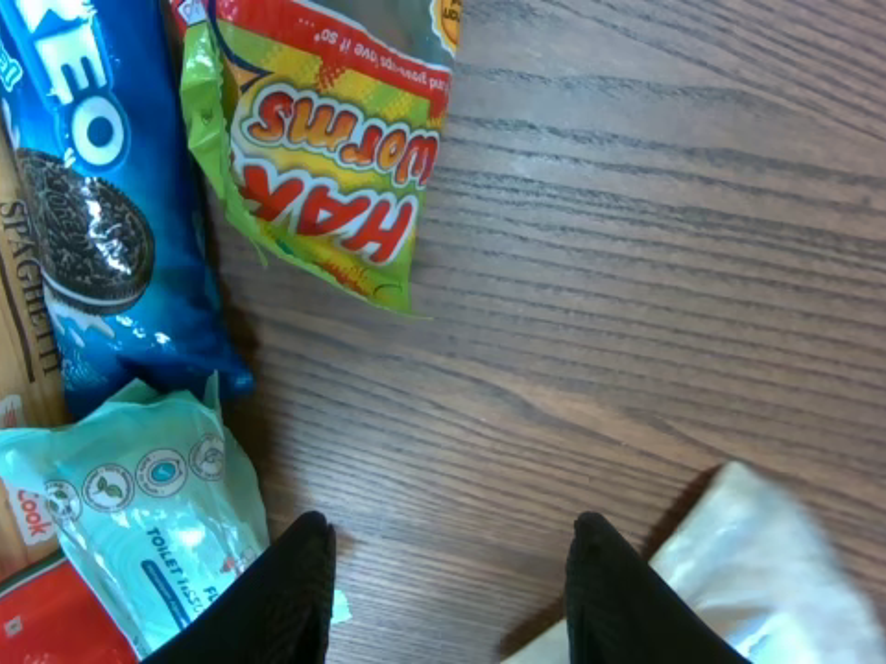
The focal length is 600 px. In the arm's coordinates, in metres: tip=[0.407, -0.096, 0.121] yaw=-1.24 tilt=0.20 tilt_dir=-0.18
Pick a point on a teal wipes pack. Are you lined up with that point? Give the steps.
Teal wipes pack: at (143, 476)
Going straight down, the gripper lands at: (407, 327)
Gap right in the picture ≈ -0.080 m
Gap up in the picture ≈ -0.032 m
Picture right, in the arm's axes = (cos(yaw), sin(yaw)) = (cos(-1.24), sin(-1.24)) = (0.325, -0.946)
Picture up, in the arm's axes = (-sin(yaw), cos(yaw)) = (0.946, 0.325)
Move = gap right × picture right + gap up × picture up = -0.080 × (0.325, -0.946) + (-0.032) × (0.946, 0.325) = (-0.056, 0.065) m
New position = tip + move = (0.407, -0.096) + (-0.056, 0.065) = (0.351, -0.031) m
Length of the move = √((-0.056)² + 0.065²) = 0.086 m
Lined up (within 0.02 m)? 0.086 ≥ 0.02, so no
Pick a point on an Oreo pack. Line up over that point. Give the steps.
Oreo pack: at (74, 52)
Going straight down, the gripper lands at: (407, 327)
Gap right in the picture ≈ -0.086 m
Gap up in the picture ≈ 0.085 m
Picture right, in the arm's axes = (cos(yaw), sin(yaw)) = (cos(-1.24), sin(-1.24)) = (0.325, -0.946)
Picture up, in the arm's axes = (-sin(yaw), cos(yaw)) = (0.946, 0.325)
Move = gap right × picture right + gap up × picture up = -0.086 × (0.325, -0.946) + 0.085 × (0.946, 0.325) = (0.052, 0.109) m
New position = tip + move = (0.407, -0.096) + (0.052, 0.109) = (0.459, 0.013) m
Length of the move = √(0.052² + 0.109²) = 0.121 m
Lined up already (within 0.02 m)? 0.121 ≥ 0.02, so no
